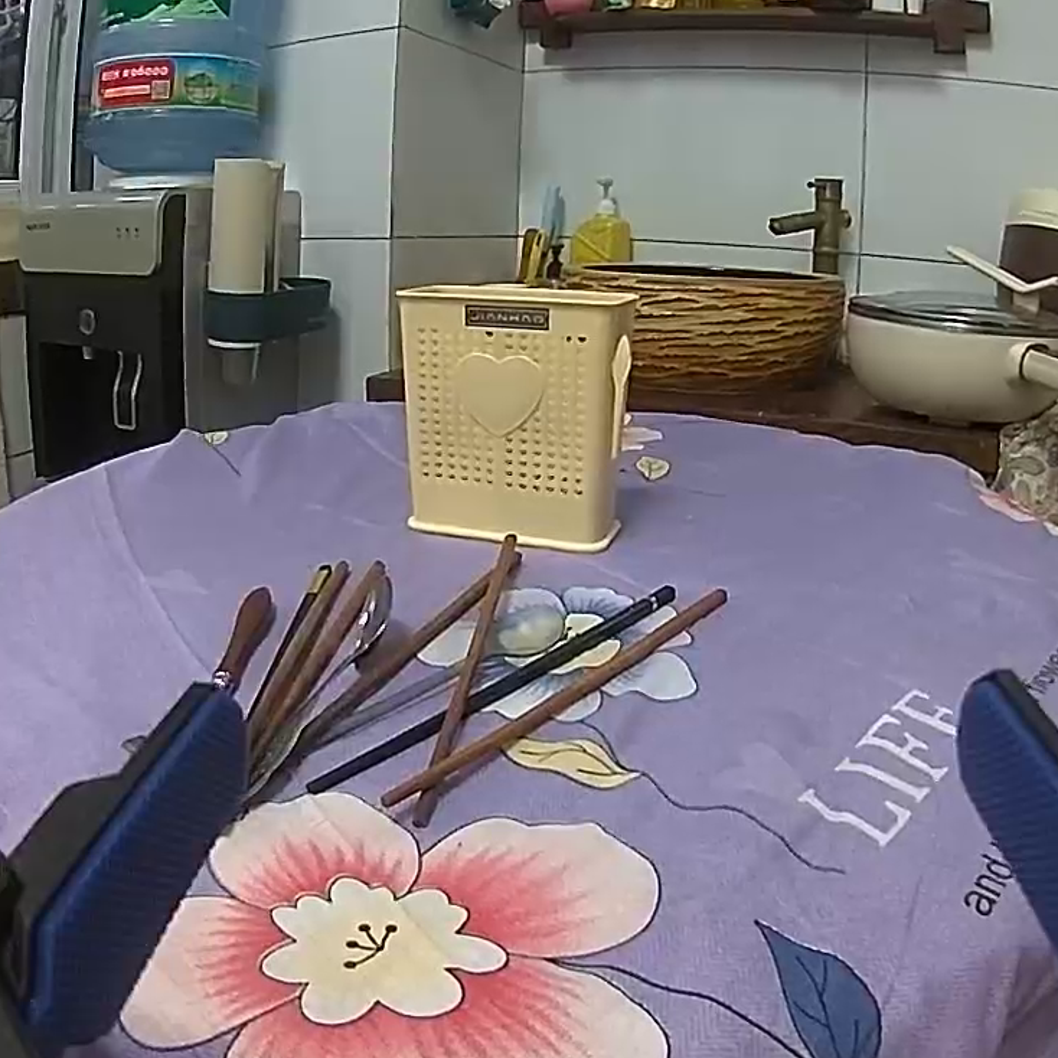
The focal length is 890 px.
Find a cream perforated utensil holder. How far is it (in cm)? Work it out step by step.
Position in the image: (515, 376)
Endpoints: (406, 406), (622, 424)
Apparent size = sqrt((622 - 406)^2 + (424 - 406)^2) = 217 px
Physical size ≈ 13.7 cm
Depth = focal length * physical size / apparent size = 890 * 13.7 / 217 = 56.2 cm
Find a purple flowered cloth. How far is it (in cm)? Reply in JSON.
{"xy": [707, 1015], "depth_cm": 19.4}
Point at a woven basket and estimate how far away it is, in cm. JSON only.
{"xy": [707, 325], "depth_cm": 102.7}
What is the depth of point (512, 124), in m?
1.467
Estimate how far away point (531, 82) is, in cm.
147.6
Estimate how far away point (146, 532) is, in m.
0.523
